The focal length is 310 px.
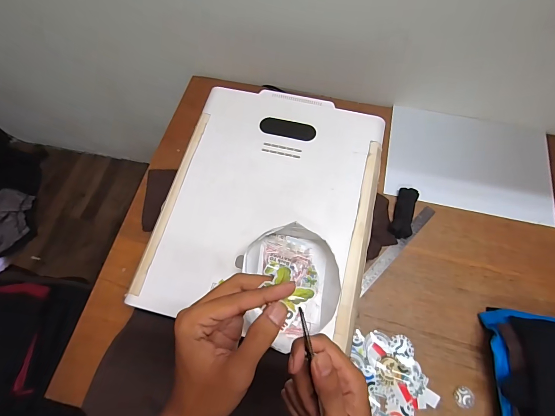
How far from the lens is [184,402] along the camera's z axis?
24.5 centimetres

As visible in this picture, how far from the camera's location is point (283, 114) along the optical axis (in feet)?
2.27

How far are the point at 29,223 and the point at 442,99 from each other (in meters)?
1.99

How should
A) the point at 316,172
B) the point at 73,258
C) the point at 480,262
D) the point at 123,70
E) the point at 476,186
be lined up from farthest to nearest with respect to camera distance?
the point at 123,70 → the point at 73,258 → the point at 476,186 → the point at 480,262 → the point at 316,172

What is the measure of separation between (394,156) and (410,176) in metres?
0.08

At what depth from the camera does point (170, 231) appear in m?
0.60

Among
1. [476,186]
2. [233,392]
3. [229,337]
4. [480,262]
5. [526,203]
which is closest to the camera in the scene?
[233,392]

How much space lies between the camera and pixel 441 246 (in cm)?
74.8

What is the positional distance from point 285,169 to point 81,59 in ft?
5.13

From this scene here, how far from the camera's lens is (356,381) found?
0.914 feet

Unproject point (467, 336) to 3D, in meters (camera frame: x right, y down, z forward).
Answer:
(0.409, 0.275, 0.671)

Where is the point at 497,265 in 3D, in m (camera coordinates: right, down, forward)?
(0.512, 0.135, 0.728)

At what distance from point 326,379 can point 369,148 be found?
499mm

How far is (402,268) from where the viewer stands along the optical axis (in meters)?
0.72

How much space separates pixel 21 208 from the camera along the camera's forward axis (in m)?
1.68

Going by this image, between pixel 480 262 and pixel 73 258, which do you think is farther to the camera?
pixel 73 258

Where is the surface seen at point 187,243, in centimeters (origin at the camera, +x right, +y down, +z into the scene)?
(-17.5, 6.8, 60.4)

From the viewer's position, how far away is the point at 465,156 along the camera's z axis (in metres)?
0.93

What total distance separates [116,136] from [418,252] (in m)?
1.78

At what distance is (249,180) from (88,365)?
51.3cm

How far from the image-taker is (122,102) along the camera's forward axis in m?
1.80

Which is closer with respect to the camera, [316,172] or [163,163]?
[316,172]

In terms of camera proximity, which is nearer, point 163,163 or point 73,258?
point 163,163
